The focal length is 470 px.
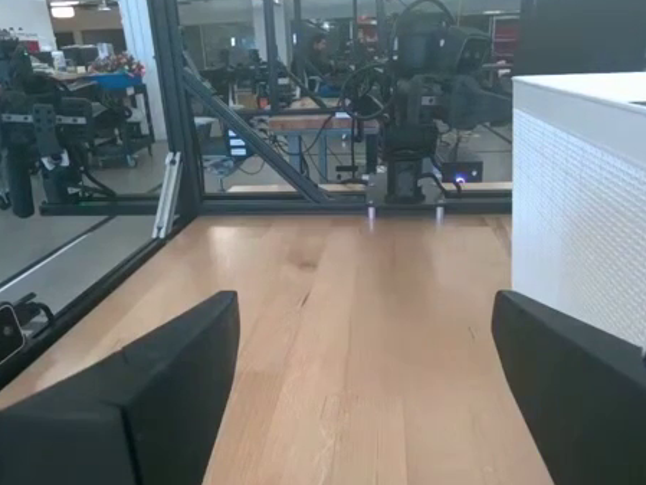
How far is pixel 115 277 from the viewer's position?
1.860ft

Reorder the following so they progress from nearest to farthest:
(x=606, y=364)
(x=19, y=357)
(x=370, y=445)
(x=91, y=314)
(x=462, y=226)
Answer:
(x=606, y=364), (x=370, y=445), (x=19, y=357), (x=91, y=314), (x=462, y=226)

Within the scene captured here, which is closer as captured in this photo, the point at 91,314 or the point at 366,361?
the point at 366,361

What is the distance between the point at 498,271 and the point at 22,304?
1.620 feet

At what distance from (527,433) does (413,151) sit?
1.490 feet

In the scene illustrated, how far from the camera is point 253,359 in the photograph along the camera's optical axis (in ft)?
1.341

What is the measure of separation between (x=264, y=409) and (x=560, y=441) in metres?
0.293

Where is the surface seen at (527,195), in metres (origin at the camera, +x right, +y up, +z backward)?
(0.174, 0.040, -0.396)

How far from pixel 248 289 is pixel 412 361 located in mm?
215

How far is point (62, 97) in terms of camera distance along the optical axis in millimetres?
751

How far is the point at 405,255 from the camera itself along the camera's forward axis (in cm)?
59.4

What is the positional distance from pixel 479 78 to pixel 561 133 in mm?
326

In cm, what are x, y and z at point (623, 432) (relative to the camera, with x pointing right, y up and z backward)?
(4.6, -2.9, -7.0)

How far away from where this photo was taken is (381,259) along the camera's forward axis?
58.8 cm

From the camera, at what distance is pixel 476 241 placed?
24.61 inches

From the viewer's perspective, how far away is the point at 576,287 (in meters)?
0.306

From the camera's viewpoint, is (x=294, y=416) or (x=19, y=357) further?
(x=19, y=357)

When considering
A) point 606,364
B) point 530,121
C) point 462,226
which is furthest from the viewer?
point 462,226

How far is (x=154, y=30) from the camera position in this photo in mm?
669

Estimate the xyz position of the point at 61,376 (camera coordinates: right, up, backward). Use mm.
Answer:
(-223, -114, -399)

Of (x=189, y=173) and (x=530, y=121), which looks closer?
(x=530, y=121)

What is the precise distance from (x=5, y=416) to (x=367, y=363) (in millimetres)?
378

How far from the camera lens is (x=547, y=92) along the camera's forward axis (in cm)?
31.5
